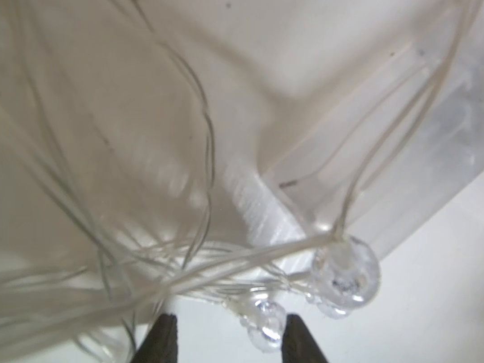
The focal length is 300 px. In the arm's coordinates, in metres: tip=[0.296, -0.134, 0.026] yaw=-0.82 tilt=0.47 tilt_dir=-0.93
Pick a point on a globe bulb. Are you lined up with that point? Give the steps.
Globe bulb: at (263, 326)
Where the gripper would land: (213, 294)
Offset right in the image ≈ 0.023 m
Offset up in the image ≈ -0.032 m
Image right, in the arm's axes = (cos(yaw), sin(yaw)) = (cos(-0.82), sin(-0.82)) = (0.682, -0.731)
Image up, in the arm's axes = (-sin(yaw), cos(yaw)) = (0.731, 0.682)
Move = offset right × image right + offset up × image up = 0.023 × (0.682, -0.731) + (-0.032) × (0.731, 0.682) = (-0.008, -0.039) m
New position = tip + move = (0.296, -0.134) + (-0.008, -0.039) = (0.288, -0.173) m
Length of the move = √((-0.008)² + (-0.039)²) = 0.040 m
Lined up (within 0.02 m)? 0.040 ≥ 0.02, so no
